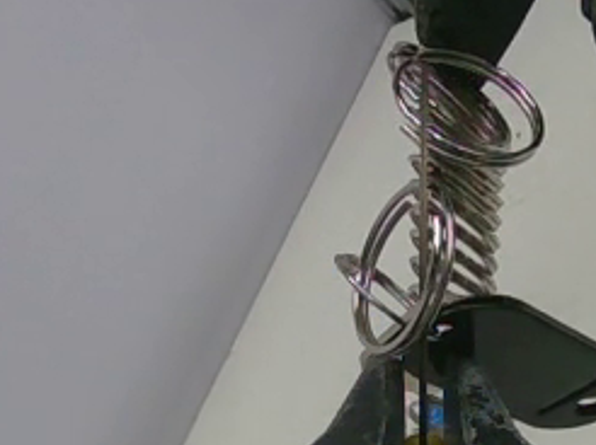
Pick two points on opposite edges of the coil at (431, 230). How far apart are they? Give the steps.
Real span ≈ 4.7 cm
Opposite edges: (400, 355), (475, 59)
Apparent span = √((475 − 400)² + (355 − 59)²) = 305 px
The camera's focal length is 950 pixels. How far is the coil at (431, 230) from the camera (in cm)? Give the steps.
Depth = focal length × real span ÷ apparent span = 950 × 4.7 ÷ 305 = 14.6 cm
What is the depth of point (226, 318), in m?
0.847
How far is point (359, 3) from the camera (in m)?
1.013
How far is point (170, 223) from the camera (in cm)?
82.2
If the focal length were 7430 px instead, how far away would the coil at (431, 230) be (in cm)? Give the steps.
Depth = focal length × real span ÷ apparent span = 7430 × 4.7 ÷ 305 = 114.5 cm
